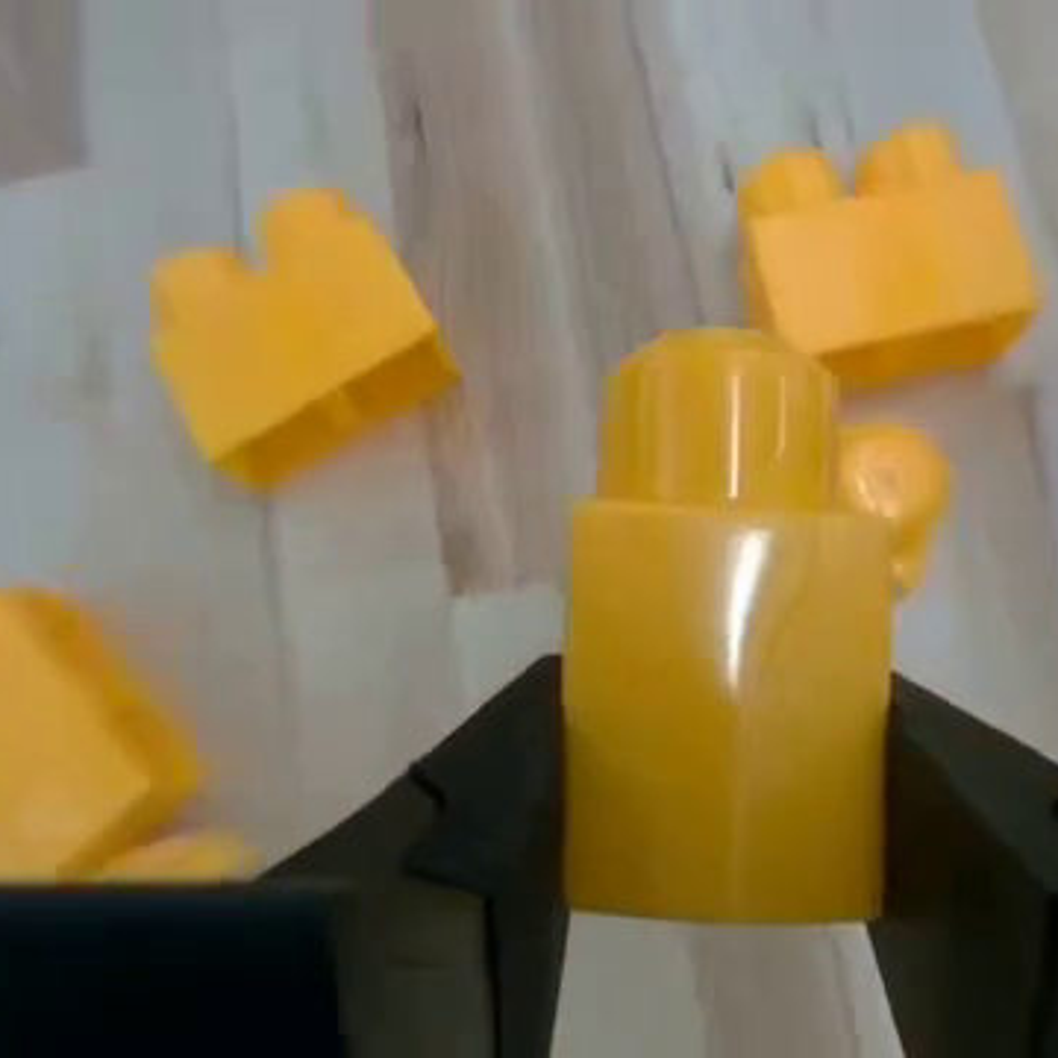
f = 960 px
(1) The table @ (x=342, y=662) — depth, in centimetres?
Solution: 24.5 centimetres.
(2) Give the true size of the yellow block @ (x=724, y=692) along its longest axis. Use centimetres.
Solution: 5.7 centimetres.
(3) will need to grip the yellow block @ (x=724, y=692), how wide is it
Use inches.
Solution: 1.2 inches.
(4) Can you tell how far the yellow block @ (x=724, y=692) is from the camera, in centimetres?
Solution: 8.7 centimetres.
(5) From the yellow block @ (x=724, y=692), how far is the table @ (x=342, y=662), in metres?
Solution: 0.179 metres.
